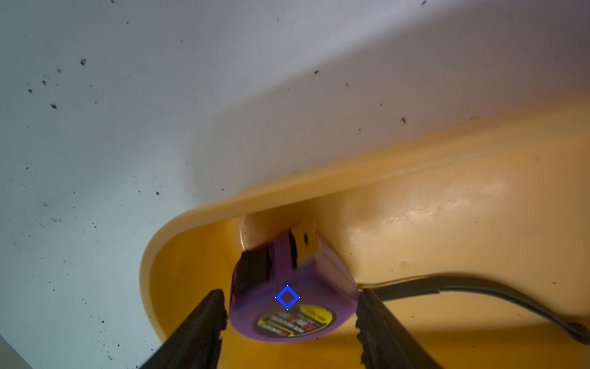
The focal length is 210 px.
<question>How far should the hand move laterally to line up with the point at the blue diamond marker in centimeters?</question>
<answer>Left: 0.2 centimeters</answer>
